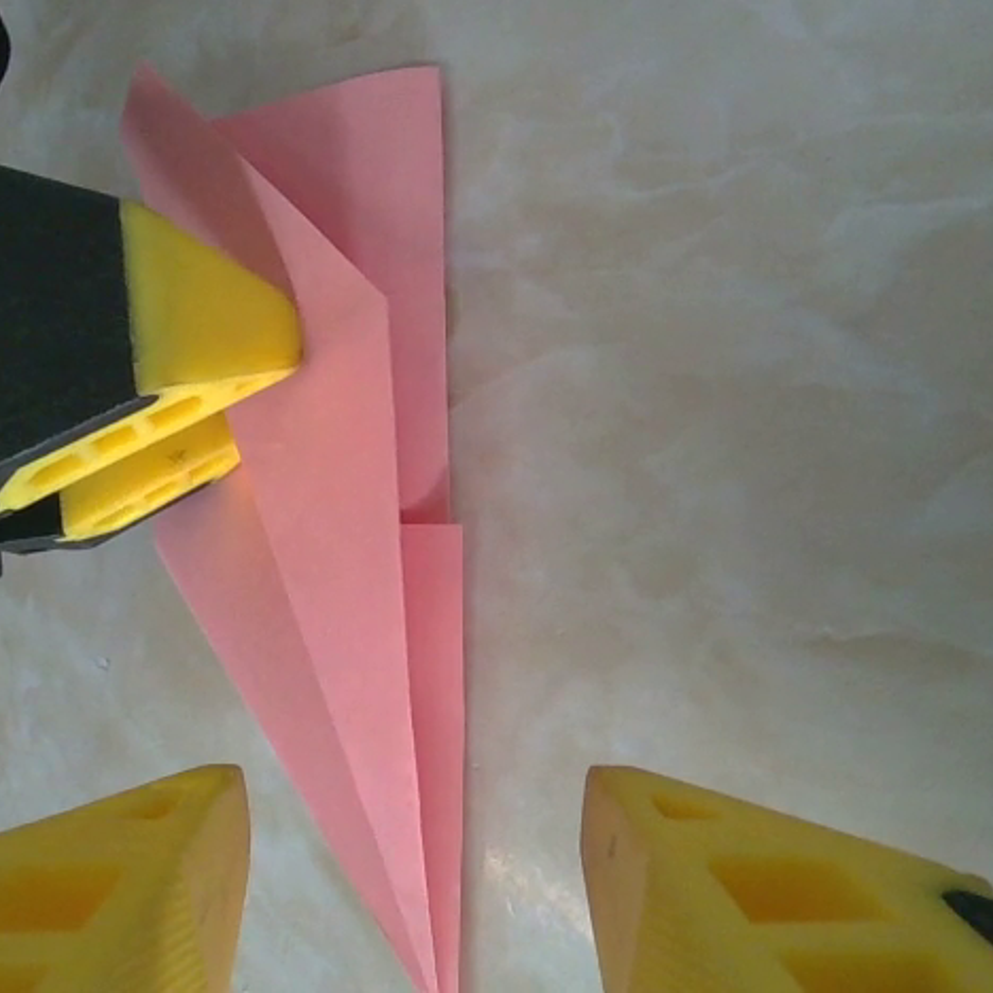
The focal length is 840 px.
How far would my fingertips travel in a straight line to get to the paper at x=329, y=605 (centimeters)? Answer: 7.8cm.
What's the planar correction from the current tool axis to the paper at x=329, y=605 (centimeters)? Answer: 1.7cm left / 2.1cm down.
